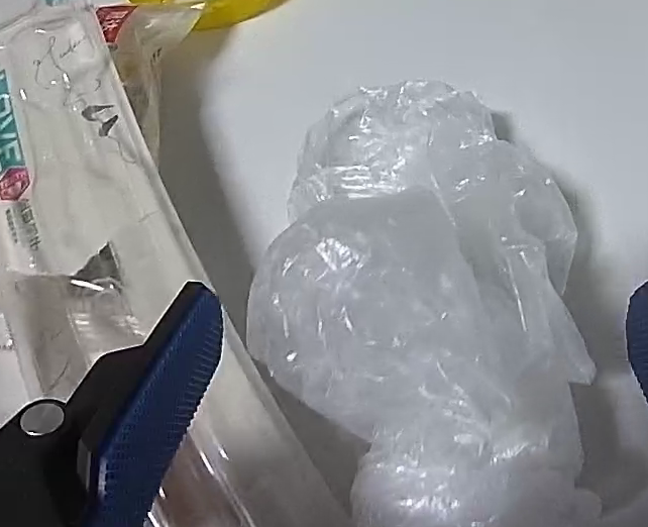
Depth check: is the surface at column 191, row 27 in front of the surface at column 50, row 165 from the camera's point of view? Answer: No.
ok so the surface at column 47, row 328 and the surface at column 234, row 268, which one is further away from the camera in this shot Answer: surface at column 234, row 268
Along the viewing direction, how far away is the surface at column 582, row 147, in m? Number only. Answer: 0.171
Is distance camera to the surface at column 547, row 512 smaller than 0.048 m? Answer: No.
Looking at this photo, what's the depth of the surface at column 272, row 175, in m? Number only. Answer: 0.195
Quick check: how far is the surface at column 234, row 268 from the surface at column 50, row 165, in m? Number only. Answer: 0.063
